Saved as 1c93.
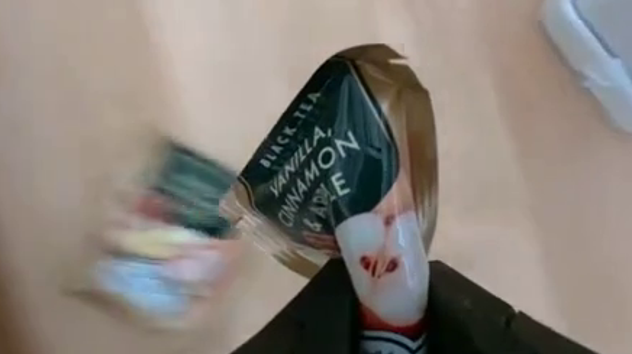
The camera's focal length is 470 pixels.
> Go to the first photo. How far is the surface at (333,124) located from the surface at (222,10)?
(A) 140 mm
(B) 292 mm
A
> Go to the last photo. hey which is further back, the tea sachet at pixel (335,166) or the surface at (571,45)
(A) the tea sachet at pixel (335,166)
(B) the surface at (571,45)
B
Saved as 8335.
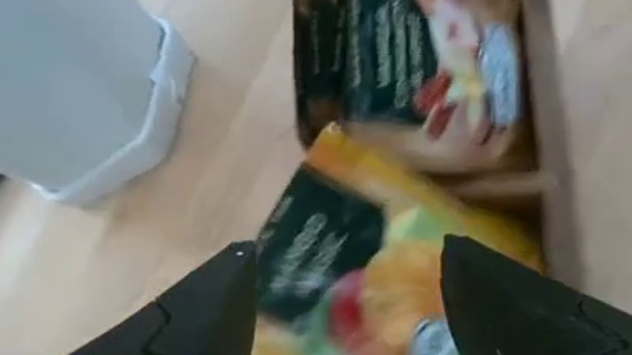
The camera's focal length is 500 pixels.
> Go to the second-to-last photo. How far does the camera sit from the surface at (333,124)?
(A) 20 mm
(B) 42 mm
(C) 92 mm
C
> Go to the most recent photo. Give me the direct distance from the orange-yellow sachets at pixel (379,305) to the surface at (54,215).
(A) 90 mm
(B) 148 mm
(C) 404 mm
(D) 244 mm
D
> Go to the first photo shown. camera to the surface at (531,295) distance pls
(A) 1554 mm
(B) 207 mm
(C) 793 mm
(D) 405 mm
B
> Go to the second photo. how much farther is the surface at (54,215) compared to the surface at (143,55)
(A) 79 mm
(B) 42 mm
B
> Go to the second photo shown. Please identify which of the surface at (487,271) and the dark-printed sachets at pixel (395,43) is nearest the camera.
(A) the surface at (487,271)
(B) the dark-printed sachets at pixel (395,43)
A
